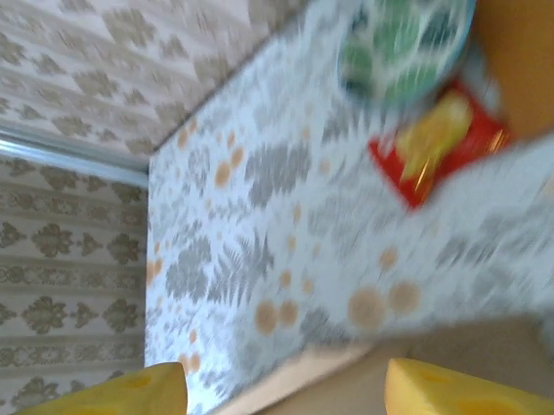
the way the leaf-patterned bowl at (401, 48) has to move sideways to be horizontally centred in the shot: left.
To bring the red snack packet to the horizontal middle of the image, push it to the left.
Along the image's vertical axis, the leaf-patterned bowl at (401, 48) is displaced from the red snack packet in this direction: up.
